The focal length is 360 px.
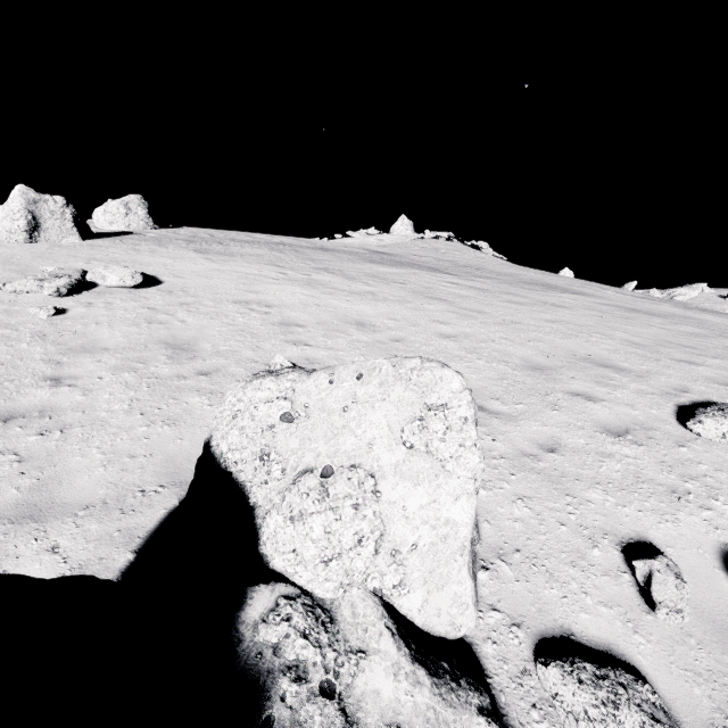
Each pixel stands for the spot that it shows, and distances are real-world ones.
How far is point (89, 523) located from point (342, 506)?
9.73 feet

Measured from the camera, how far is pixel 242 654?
2.17 meters

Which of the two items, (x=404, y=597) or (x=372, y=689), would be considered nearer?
(x=372, y=689)

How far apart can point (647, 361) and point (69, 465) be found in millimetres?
11108

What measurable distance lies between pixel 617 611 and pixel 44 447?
6.69 meters

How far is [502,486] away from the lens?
15.0ft

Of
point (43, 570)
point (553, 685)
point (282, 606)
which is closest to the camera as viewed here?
point (282, 606)

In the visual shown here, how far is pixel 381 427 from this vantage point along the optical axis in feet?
9.75

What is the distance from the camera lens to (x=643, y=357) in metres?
8.70

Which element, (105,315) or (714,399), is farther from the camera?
(105,315)

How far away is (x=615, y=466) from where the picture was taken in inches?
198

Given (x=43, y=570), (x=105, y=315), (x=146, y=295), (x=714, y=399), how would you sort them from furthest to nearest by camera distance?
(x=146, y=295)
(x=105, y=315)
(x=714, y=399)
(x=43, y=570)

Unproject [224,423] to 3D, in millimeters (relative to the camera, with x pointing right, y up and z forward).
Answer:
(-1276, -547, 3334)

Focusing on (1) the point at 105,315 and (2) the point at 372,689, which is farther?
(1) the point at 105,315

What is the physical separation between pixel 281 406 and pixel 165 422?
305 cm

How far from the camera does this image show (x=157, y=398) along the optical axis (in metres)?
5.83

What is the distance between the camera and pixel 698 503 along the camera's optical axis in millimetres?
4520

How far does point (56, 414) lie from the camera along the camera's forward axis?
5336 mm

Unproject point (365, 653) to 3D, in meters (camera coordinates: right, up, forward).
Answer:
(0.01, -1.90, 2.39)

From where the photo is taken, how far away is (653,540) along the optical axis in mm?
3994

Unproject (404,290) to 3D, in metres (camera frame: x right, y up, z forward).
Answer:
(1.45, 2.64, 13.08)

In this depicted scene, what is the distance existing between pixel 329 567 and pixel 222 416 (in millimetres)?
1636

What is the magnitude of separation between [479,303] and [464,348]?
4609 millimetres
